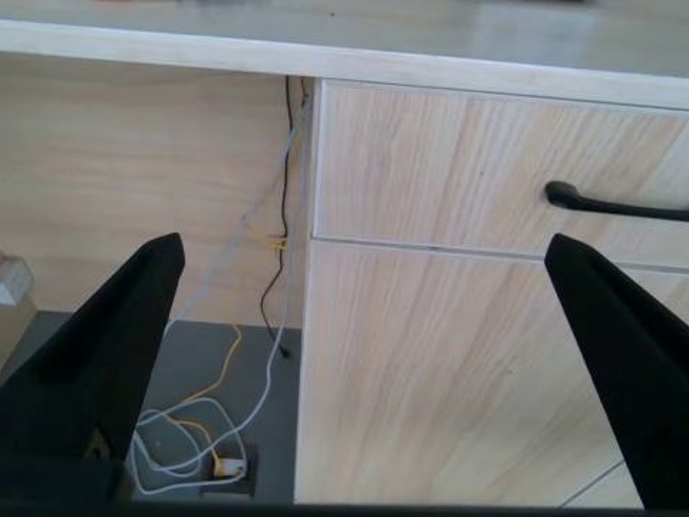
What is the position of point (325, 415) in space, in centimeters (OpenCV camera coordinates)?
(-2.4, 19.6, 59.8)

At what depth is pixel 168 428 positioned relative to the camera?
1.112 meters

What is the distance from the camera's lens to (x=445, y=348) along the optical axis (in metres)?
0.483

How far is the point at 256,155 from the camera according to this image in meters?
0.925

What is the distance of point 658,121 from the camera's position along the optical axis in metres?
0.298

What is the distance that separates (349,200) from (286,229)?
2.345 feet

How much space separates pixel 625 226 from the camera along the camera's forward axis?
359 millimetres

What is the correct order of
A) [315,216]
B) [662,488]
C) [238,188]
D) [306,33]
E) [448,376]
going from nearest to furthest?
[662,488], [306,33], [315,216], [448,376], [238,188]

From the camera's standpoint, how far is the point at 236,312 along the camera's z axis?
126.4cm

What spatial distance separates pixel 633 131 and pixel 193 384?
43.61 inches

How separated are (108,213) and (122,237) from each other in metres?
0.073

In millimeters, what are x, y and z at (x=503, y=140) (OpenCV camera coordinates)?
(98, -72, 307)

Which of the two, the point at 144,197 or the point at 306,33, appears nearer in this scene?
the point at 306,33

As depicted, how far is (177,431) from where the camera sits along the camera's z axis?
1108 millimetres

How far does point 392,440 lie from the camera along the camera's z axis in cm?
64.7

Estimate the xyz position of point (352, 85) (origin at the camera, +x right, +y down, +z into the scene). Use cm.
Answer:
(0.5, -9.6, 28.0)

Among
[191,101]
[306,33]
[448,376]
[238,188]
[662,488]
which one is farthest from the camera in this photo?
[238,188]

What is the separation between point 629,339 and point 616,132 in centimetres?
24.8

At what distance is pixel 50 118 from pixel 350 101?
0.835 m

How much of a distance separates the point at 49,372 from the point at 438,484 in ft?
2.601

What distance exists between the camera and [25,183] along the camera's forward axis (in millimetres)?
1006

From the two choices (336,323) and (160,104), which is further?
(160,104)

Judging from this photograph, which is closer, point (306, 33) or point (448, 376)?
point (306, 33)
